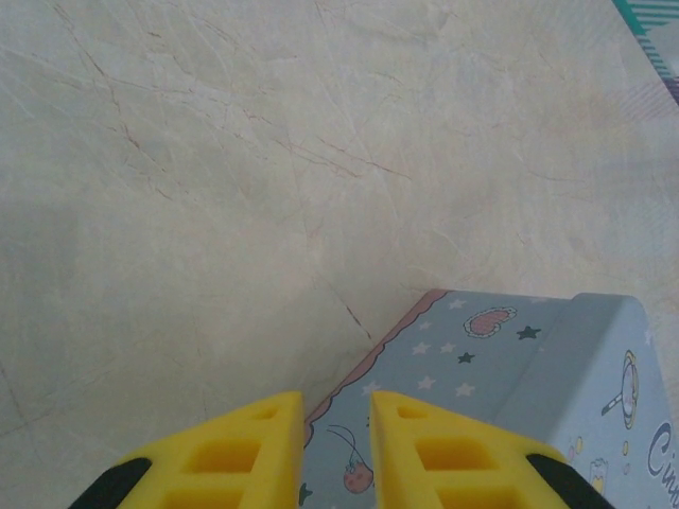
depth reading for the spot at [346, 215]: 15 cm.
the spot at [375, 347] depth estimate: 16 cm.
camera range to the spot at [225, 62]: 12 cm.
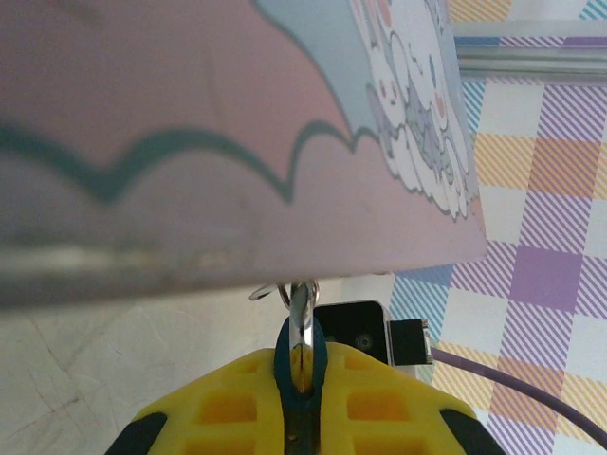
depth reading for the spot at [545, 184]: 59 cm.
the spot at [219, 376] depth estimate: 7 cm.
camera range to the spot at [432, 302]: 62 cm.
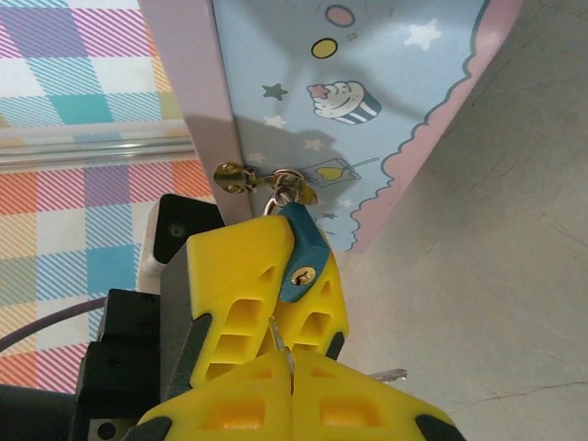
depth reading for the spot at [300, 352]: 9 cm.
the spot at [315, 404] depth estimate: 7 cm.
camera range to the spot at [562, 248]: 14 cm.
